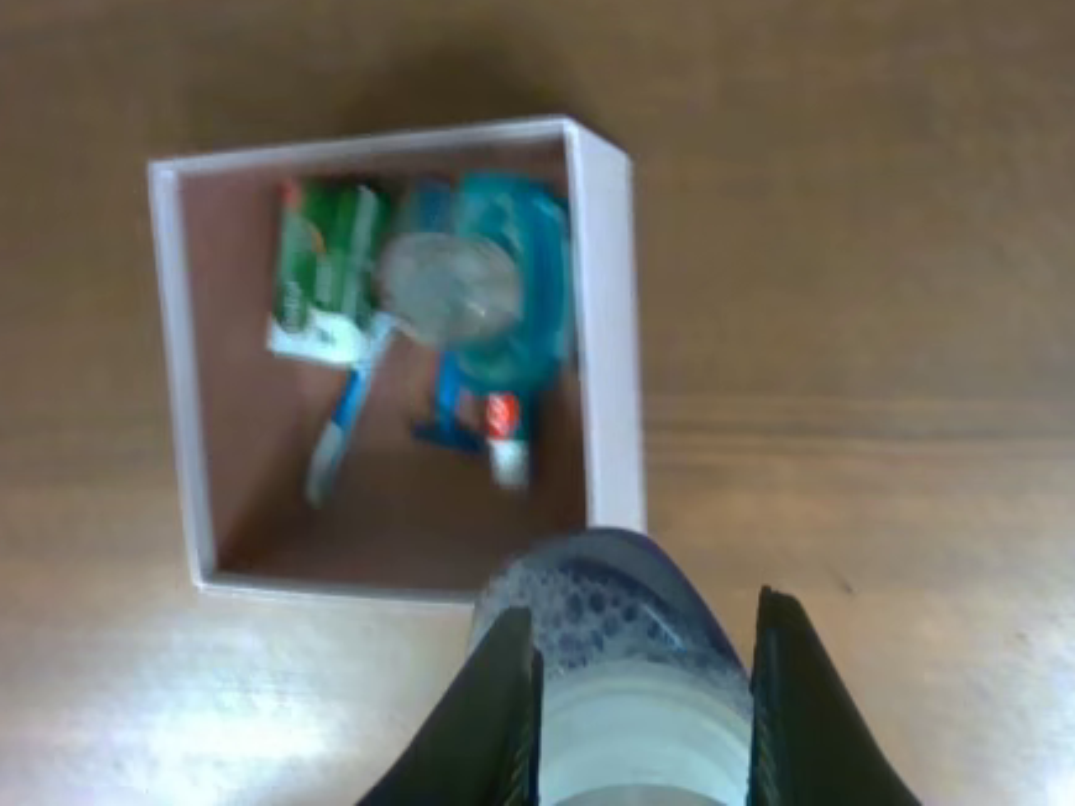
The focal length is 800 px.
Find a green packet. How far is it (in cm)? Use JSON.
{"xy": [337, 211], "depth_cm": 38.9}
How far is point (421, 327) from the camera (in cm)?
23.2
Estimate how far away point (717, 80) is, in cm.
37.1
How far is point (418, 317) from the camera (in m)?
0.231
